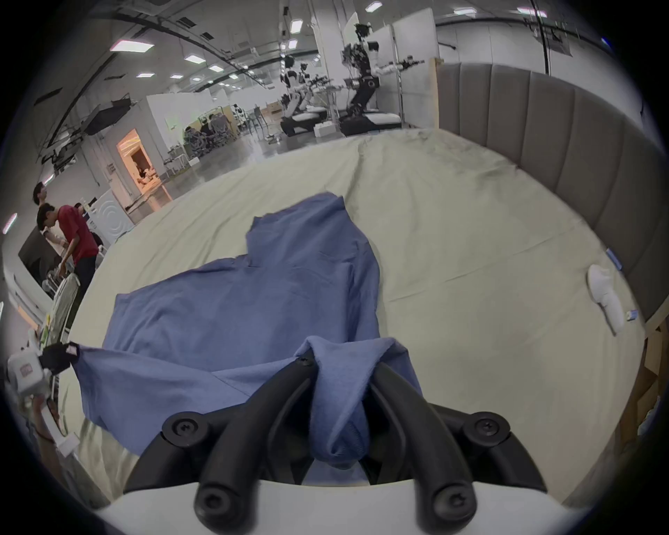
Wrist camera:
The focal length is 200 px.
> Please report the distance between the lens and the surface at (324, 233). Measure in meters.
~0.286 meters
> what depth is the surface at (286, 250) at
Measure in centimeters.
~27.7 centimeters
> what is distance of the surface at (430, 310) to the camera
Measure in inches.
~7.7 inches
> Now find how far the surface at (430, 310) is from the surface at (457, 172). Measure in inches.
~15.3 inches
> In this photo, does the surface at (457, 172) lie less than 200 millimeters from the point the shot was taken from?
no
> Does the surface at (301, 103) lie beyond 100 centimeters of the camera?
yes
